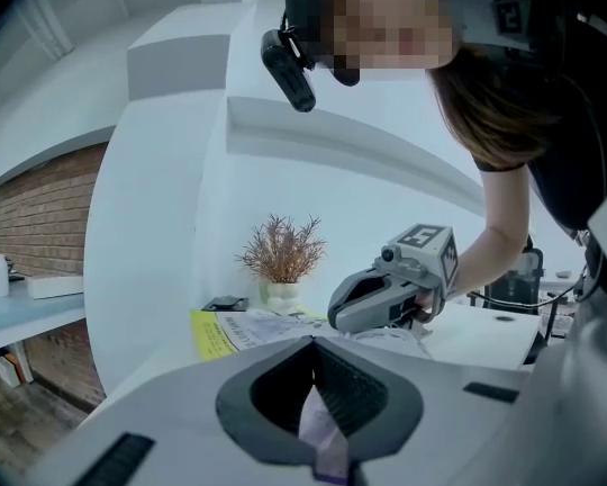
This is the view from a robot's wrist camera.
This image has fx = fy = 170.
Query: How far away from the viewer does point (307, 299) sit?
Result: 64.4 centimeters
Query: Okay, point (195, 118) versus point (262, 341): which one's closer to the camera?
Result: Point (262, 341)
Query: What is the distance between the camera and point (334, 160)?
Result: 72.6 centimeters
Query: Tell which is farther away: point (432, 279) or point (289, 325).
Result: Point (289, 325)
